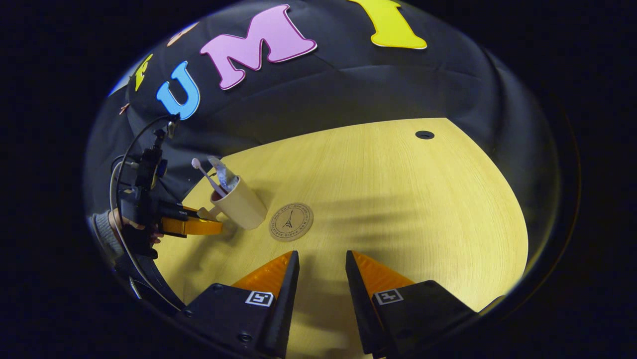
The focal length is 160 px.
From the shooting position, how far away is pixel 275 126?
569mm

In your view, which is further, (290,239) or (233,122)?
(233,122)

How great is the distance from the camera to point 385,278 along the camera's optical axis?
0.294 ft

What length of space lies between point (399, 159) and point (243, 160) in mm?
583

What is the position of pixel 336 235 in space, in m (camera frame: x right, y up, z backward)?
(0.025, -0.087, -0.227)

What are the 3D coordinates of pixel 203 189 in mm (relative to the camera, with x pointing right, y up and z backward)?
(-517, -28, -576)

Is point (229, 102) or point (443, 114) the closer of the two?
point (443, 114)

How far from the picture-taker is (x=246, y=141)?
658 mm

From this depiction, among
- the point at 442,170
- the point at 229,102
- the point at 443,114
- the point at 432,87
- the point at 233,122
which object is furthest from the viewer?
the point at 233,122

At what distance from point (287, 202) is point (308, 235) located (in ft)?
0.35

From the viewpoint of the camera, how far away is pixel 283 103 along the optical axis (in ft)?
1.54

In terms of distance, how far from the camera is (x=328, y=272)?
0.18 m

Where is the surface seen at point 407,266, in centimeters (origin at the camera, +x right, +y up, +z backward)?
(11.0, -11.6, -15.3)

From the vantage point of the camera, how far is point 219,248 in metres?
0.27

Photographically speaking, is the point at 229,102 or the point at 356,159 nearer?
the point at 356,159

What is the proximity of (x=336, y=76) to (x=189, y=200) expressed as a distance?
32.33 inches

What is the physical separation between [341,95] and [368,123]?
14.5 cm

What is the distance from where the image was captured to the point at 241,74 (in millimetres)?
356

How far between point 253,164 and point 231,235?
33.2cm

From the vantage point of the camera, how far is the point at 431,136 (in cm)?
32.7

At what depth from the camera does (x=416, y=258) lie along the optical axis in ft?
0.51

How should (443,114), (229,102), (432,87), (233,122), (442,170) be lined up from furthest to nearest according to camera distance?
1. (233,122)
2. (229,102)
3. (443,114)
4. (432,87)
5. (442,170)

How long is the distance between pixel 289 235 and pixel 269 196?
0.14 meters
